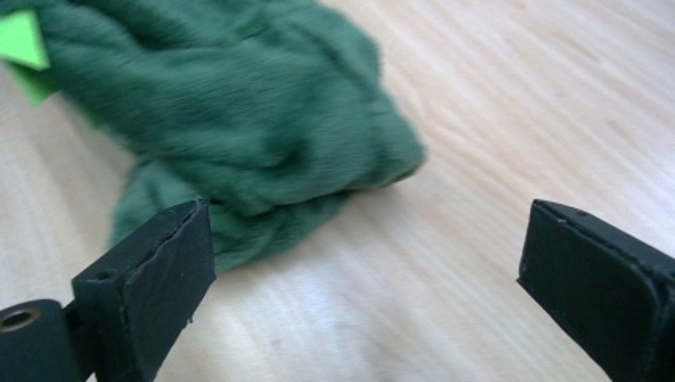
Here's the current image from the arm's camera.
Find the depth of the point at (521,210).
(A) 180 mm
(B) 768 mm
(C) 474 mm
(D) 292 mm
A
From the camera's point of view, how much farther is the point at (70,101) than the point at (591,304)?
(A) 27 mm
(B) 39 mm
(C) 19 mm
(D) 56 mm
B
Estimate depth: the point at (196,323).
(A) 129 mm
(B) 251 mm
A
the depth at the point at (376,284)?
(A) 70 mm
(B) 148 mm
B
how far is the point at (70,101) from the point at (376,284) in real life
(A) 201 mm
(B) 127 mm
B
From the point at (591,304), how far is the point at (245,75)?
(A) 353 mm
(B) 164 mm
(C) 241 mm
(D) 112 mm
D
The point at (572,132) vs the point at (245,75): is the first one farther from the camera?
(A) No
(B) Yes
B
